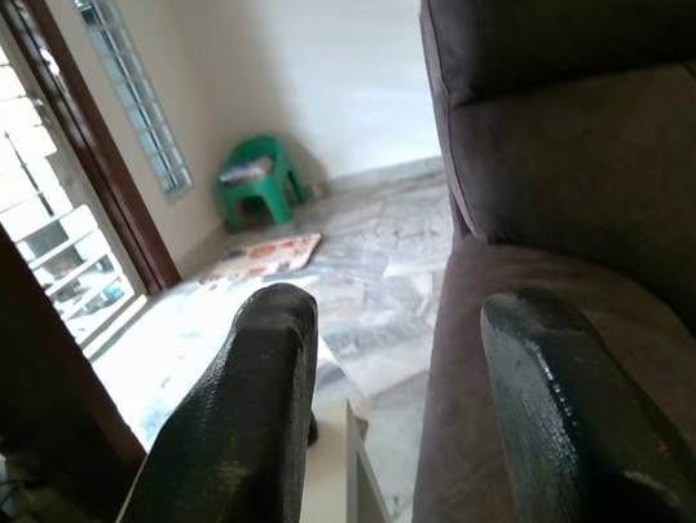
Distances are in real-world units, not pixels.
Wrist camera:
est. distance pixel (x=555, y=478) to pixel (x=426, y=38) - 69.7 cm.
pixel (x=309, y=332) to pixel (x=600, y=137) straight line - 58.0 cm.
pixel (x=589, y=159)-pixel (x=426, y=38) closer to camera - Pixel (x=589, y=159).
